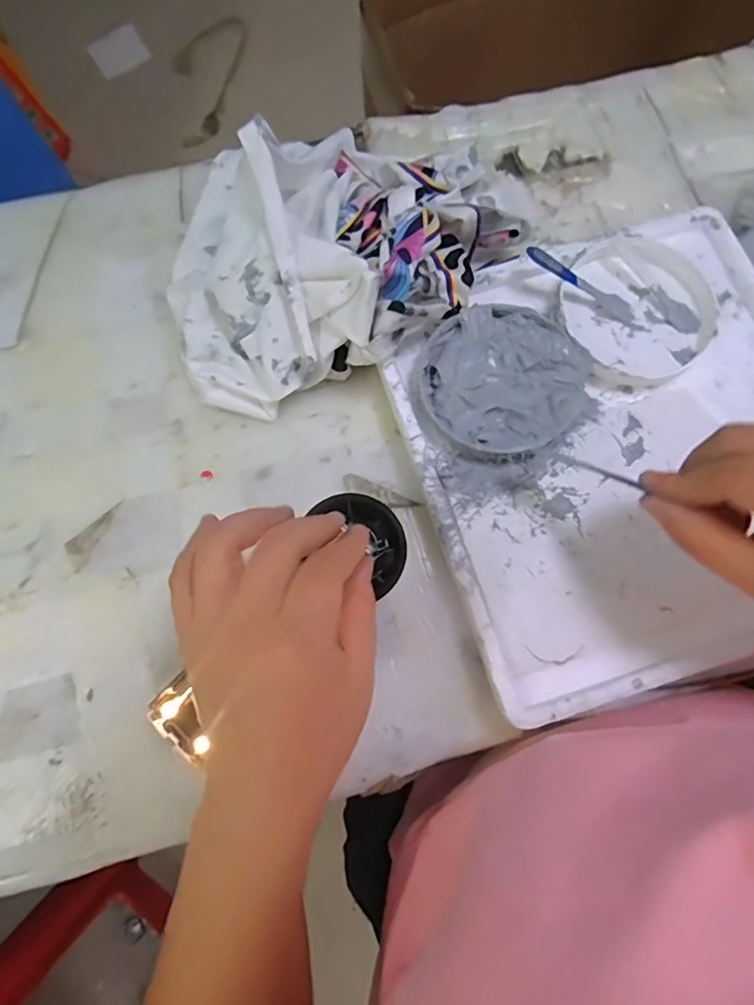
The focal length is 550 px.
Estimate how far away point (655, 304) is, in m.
0.35
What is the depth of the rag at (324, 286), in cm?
34.9
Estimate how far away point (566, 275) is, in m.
0.35
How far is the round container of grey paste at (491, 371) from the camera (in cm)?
34.2
